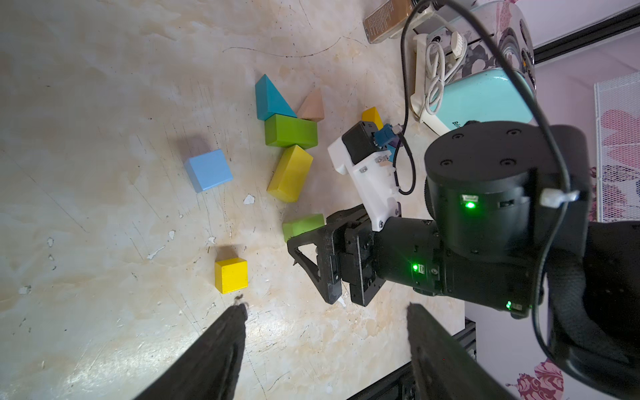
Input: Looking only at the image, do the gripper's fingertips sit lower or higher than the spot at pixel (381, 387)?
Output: The gripper's fingertips are higher in the image.
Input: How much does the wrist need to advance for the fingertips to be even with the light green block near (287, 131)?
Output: I'd say 20.6 centimeters.
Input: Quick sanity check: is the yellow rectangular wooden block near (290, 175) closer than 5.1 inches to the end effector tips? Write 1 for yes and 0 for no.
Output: 0
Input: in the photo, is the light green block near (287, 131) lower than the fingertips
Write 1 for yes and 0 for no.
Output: 0.
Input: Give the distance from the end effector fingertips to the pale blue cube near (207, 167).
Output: Roughly 17.0 centimeters.
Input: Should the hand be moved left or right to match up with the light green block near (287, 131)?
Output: For the light green block near (287, 131), it's left.
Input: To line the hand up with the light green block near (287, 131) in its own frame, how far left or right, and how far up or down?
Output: You'd move 4.1 centimeters to the left and 2.8 centimeters up.
